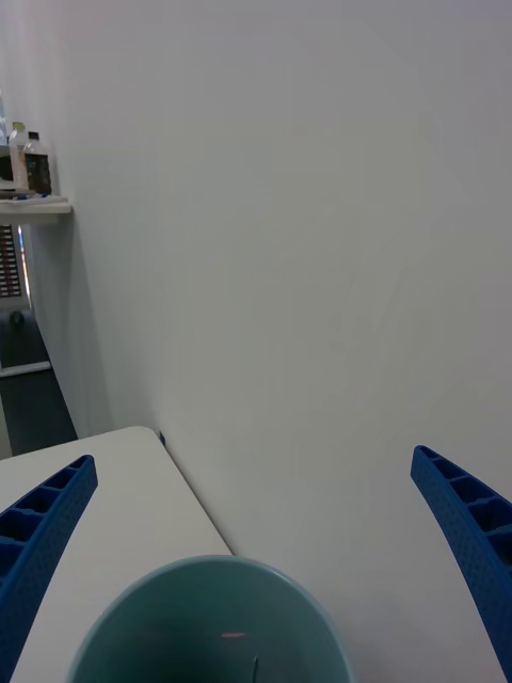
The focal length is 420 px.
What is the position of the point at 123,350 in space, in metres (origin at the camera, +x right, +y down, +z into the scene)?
(-0.289, 0.013, 0.947)

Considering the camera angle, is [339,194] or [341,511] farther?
[341,511]

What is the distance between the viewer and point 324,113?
313 millimetres

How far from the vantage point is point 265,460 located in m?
0.481

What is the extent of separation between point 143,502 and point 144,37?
0.666 m

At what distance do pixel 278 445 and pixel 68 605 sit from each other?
12.35 inches

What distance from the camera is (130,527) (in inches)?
23.17

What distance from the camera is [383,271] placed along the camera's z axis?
0.961 feet

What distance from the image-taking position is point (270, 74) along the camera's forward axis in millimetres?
358

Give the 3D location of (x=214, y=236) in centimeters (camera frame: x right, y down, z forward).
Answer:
(-4.3, -12.7, 49.3)

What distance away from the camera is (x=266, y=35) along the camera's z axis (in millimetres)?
355

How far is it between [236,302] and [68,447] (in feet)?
1.495

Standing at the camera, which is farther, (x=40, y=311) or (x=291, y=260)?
(x=40, y=311)

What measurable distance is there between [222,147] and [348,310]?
0.794ft

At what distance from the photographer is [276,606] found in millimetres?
304

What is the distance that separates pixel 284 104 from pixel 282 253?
0.125 meters

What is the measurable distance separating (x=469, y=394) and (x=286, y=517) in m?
0.277

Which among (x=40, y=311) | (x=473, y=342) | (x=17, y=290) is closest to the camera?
(x=473, y=342)

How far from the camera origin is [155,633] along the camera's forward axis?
0.300 m

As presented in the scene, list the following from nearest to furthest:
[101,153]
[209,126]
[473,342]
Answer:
[473,342] < [209,126] < [101,153]

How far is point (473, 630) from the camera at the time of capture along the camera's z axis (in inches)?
11.01

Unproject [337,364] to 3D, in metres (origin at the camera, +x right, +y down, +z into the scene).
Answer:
(0.072, 0.017, 0.350)

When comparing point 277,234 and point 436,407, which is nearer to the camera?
point 436,407
